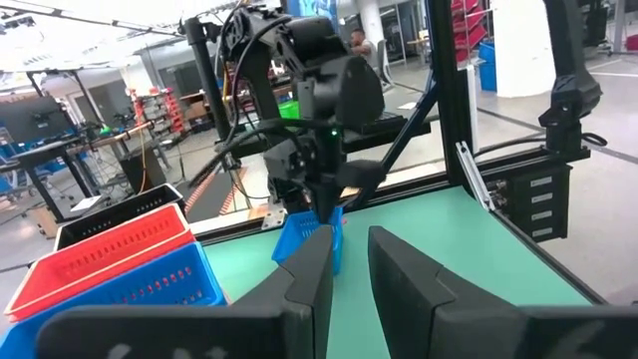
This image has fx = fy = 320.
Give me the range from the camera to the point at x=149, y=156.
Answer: The point at x=149, y=156 sits about 424 centimetres away.
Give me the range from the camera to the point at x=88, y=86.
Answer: The point at x=88, y=86 sits about 436 centimetres away.
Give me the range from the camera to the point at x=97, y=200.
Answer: The point at x=97, y=200 sits about 387 centimetres away.
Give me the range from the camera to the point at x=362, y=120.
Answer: The point at x=362, y=120 sits about 36 centimetres away.
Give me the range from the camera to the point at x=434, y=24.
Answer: The point at x=434, y=24 sits about 58 centimetres away.
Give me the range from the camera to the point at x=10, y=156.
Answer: The point at x=10, y=156 sits about 353 centimetres away.
